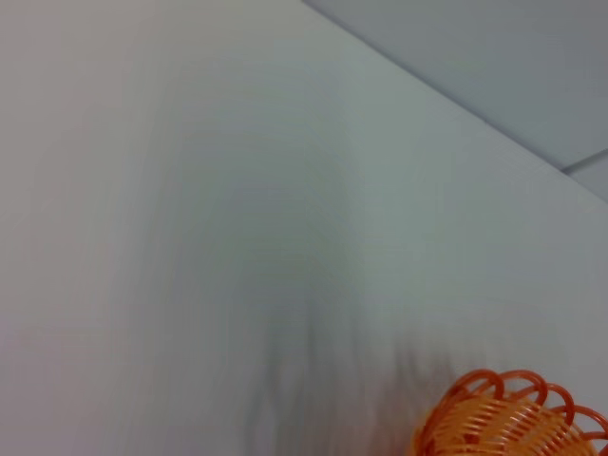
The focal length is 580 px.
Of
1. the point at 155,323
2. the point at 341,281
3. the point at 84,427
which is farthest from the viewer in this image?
the point at 341,281

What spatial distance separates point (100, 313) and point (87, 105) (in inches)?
2.97

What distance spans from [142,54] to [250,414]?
0.144 meters

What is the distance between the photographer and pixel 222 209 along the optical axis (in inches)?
8.97

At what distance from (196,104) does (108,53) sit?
0.038m

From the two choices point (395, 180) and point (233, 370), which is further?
point (395, 180)

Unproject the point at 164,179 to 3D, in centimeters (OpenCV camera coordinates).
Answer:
(-4.9, -1.9, 21.5)

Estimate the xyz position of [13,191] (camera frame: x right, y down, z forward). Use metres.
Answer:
(-0.086, -0.012, 0.177)

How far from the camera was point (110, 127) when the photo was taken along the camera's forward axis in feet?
0.684

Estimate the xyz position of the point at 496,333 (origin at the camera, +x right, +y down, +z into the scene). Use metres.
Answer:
(0.110, 0.057, 0.323)

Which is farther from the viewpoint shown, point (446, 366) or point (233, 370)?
point (446, 366)

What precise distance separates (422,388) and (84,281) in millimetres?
159

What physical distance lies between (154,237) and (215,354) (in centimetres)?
4.6

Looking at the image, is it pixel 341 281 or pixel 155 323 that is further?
pixel 341 281

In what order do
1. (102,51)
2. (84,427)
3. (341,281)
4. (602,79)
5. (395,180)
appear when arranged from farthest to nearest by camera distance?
(602,79)
(395,180)
(341,281)
(102,51)
(84,427)

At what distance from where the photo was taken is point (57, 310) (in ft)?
0.566

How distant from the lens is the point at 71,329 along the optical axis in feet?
0.567

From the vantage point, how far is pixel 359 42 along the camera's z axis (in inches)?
13.59

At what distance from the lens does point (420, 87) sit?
372mm

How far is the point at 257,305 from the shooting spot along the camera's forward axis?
8.71 inches

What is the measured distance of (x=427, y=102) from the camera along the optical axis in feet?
1.221

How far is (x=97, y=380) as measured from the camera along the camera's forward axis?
0.565ft

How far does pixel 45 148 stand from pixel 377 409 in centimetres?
16.2
